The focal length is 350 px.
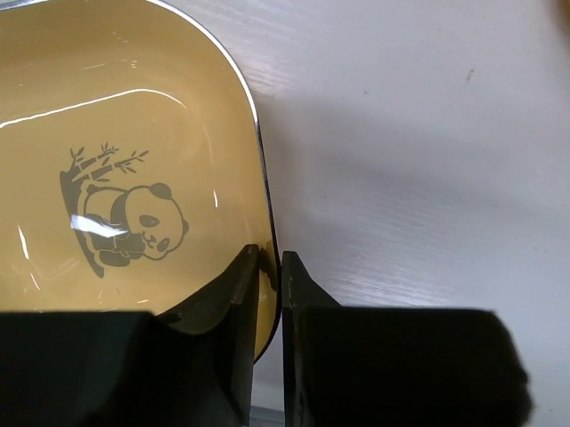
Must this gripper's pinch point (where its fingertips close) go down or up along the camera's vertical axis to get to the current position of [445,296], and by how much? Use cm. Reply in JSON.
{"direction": "down", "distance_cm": 2.3}

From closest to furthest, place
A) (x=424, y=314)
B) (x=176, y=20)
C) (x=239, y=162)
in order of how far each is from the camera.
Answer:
(x=424, y=314) < (x=176, y=20) < (x=239, y=162)

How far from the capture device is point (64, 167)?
14.5 centimetres

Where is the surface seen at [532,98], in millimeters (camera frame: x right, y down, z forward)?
(107, -51, 150)

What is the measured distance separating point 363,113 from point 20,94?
13.9cm

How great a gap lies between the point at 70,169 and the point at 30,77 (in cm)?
3.7

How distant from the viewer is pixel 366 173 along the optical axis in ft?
0.505

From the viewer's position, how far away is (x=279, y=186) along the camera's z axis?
0.502ft

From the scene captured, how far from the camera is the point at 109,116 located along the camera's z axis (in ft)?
0.465

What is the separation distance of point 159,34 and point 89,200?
0.074 metres

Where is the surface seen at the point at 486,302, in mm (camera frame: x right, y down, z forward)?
(101, 43, 174)

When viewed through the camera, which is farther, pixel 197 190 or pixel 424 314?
pixel 197 190

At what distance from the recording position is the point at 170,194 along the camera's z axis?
0.151 m

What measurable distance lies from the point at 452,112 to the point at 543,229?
7.5 centimetres

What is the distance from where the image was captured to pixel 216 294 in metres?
0.092

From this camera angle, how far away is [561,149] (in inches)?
6.14

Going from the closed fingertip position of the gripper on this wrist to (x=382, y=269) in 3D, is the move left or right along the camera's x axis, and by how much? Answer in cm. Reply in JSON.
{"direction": "right", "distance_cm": 5.2}

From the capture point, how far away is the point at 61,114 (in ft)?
0.459

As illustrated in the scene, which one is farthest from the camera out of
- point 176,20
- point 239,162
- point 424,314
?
point 239,162

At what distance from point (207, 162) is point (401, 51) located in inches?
3.63

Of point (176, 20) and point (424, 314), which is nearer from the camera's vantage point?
point (424, 314)

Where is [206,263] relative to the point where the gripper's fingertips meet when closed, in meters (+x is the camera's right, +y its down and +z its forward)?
(-0.030, 0.005, 0.011)

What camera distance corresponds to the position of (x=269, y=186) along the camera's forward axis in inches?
5.98

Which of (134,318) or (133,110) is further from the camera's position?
(133,110)

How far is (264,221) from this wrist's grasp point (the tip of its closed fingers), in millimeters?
16

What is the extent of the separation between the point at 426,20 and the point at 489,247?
0.349 feet

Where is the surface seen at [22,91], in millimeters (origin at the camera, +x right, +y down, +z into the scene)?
(-104, -50, 137)
